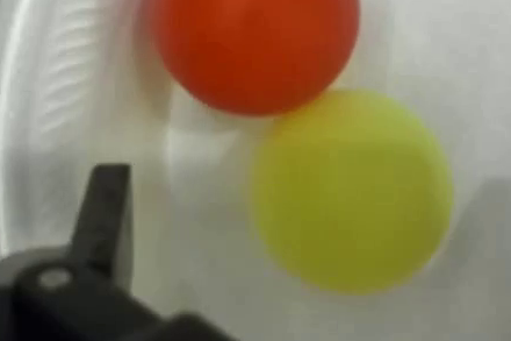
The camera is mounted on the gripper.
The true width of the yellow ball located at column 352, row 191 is 4.1 centimetres.
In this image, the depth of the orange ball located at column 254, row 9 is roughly 15.2 centimetres.
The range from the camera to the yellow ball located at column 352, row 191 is 16.8 centimetres.
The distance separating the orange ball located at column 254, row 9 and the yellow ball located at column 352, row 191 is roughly 4.3 centimetres.
